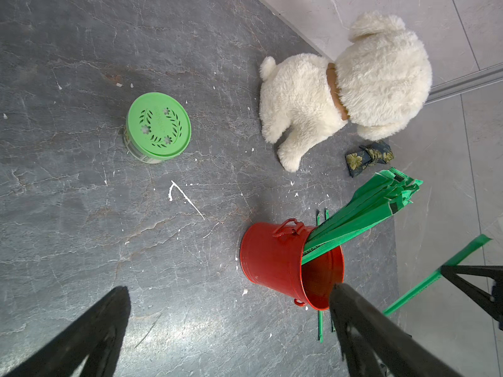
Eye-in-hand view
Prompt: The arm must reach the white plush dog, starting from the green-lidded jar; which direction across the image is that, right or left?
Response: Right.

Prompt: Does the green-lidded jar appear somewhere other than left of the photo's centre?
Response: No.

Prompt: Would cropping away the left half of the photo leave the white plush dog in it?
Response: Yes.

